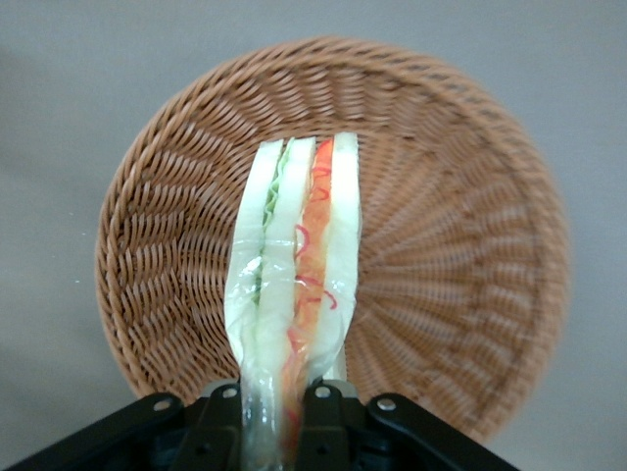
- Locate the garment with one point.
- This photo doesn't show any garment.
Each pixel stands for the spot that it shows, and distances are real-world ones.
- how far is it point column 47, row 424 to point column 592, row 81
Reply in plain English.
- Straight-line distance, point column 47, row 424 to point column 592, row 81: 499 mm.
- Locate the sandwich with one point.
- column 294, row 285
